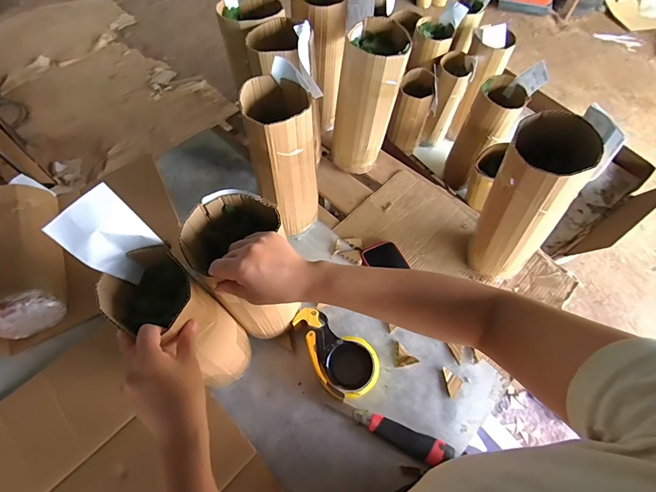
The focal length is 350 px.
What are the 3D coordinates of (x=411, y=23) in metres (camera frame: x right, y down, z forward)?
(0.247, -0.657, 1.044)

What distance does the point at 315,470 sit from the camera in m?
0.548

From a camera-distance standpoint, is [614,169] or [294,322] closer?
[294,322]

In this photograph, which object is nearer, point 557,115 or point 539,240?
point 557,115

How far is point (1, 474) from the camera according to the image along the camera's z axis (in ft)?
1.787

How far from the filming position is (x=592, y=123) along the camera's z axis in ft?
1.506

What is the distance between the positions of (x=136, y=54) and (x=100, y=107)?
19.93 inches

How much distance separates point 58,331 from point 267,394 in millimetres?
461

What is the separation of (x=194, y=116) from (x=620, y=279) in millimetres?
2177

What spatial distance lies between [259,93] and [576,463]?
591mm

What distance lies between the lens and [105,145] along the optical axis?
6.506 feet

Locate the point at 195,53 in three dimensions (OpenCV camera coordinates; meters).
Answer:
(-0.853, -1.234, 2.231)

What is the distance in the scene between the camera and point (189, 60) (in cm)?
225.9

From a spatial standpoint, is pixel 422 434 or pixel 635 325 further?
pixel 635 325

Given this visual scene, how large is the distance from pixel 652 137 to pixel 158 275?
2.413 m

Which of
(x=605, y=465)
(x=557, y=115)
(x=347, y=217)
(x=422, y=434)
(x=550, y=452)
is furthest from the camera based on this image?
(x=347, y=217)

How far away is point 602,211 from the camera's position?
3.783 feet

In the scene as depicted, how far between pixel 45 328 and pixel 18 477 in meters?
0.244

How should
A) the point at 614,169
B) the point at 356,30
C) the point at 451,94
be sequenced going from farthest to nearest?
1. the point at 614,169
2. the point at 451,94
3. the point at 356,30

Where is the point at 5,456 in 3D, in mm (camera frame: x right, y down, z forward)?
(-533, 348, 560)

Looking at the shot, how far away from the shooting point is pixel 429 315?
0.360 metres

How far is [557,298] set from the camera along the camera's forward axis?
0.680 metres

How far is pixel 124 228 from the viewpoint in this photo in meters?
0.382
